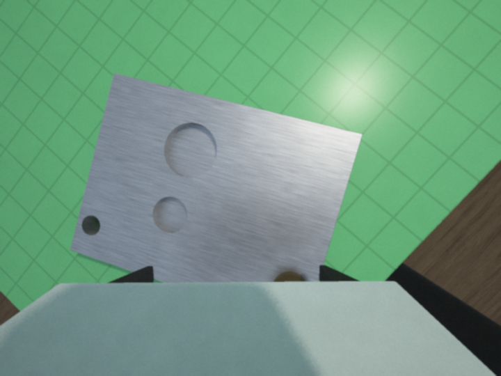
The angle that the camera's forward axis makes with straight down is 7 deg.
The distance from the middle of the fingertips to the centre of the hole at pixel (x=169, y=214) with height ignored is 7.0 centimeters.
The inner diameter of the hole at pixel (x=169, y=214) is 3.0 centimeters.
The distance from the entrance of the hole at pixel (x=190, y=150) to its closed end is 0.8 centimeters.
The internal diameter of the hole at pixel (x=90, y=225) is 1.7 centimeters.
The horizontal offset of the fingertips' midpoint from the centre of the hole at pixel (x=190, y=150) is 9.7 centimeters.
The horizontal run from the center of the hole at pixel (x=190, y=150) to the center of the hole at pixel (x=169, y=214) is 5.6 centimeters.
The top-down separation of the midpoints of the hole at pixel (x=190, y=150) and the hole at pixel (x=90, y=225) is 10.9 centimeters.
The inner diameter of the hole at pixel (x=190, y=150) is 4.5 centimeters.
